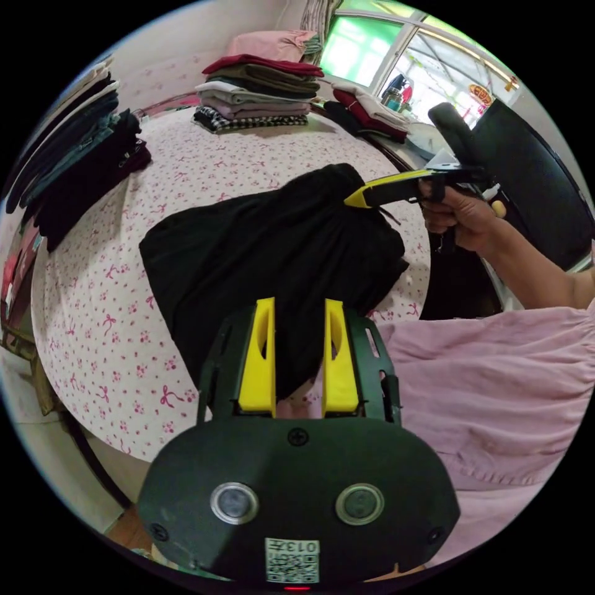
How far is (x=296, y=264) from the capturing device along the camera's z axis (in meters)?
0.274

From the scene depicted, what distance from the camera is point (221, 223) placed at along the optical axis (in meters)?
0.274

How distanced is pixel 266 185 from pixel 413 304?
423 millimetres

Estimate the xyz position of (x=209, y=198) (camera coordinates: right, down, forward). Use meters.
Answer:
(-0.191, -0.222, 0.305)

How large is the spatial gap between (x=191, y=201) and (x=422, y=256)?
22.88 inches

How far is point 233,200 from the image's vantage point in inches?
11.63

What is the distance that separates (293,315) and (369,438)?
0.707 ft

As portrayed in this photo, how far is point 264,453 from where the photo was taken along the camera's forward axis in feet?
0.135

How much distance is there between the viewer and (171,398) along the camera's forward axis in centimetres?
19.0

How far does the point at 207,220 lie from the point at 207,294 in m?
0.143

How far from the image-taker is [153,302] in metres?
0.224

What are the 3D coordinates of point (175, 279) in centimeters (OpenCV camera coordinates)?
(-19.2, -3.6, 23.1)

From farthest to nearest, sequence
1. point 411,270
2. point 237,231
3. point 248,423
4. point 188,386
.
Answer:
1. point 411,270
2. point 237,231
3. point 188,386
4. point 248,423

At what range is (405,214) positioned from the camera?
44.3 centimetres

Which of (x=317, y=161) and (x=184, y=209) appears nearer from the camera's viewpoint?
(x=184, y=209)

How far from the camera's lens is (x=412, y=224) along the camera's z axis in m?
0.434

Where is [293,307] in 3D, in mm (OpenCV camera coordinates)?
(-8, 6, 258)

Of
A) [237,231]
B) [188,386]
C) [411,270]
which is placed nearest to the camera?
[188,386]

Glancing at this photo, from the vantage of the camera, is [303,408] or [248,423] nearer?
[248,423]

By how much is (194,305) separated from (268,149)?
509 millimetres

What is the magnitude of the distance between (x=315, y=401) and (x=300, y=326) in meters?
0.115

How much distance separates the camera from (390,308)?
31.5cm

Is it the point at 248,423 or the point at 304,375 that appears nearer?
the point at 248,423
